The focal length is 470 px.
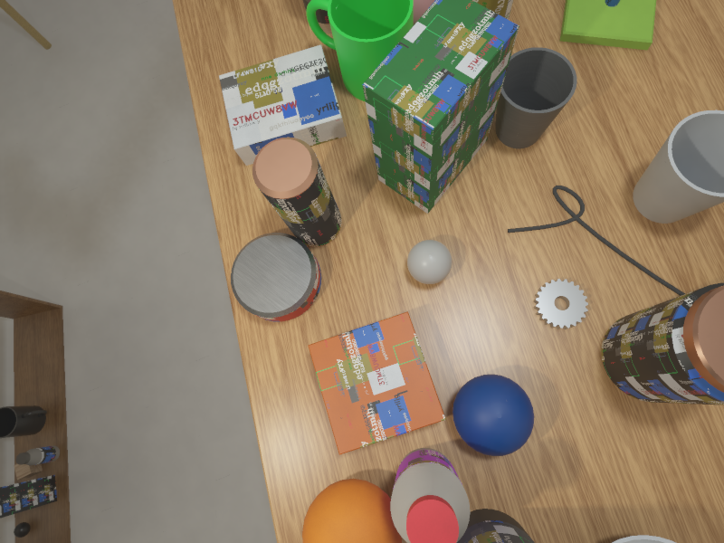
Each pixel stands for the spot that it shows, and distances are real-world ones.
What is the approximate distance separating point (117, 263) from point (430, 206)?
1321 millimetres

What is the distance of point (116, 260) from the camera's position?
1.50 meters

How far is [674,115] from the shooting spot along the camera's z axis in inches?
19.16

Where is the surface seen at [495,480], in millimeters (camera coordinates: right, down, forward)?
(119, 185, 421)

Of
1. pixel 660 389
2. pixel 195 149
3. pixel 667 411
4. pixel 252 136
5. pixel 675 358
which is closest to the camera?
pixel 675 358

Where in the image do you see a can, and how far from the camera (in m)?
(298,190), 0.366 m

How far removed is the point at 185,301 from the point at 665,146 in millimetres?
1325

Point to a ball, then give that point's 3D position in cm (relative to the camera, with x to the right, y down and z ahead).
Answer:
(493, 414), at (10.3, 11.3, 37.2)

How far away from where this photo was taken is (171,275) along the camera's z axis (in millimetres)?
1465

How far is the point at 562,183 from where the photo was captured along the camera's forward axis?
48.2 cm

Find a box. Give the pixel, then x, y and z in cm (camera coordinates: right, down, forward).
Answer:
(281, 102), at (-8.4, -17.7, 49.7)

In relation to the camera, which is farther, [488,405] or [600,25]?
[600,25]

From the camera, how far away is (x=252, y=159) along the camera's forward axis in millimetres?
517

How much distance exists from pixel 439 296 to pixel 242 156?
25.5 centimetres

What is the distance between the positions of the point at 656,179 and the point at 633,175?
0.07m

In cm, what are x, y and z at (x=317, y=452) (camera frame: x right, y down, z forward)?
(-4.2, 16.9, 44.3)

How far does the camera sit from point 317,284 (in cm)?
46.2

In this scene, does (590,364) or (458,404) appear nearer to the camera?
(458,404)

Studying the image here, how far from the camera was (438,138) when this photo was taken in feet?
1.17

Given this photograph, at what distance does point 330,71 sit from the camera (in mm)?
545
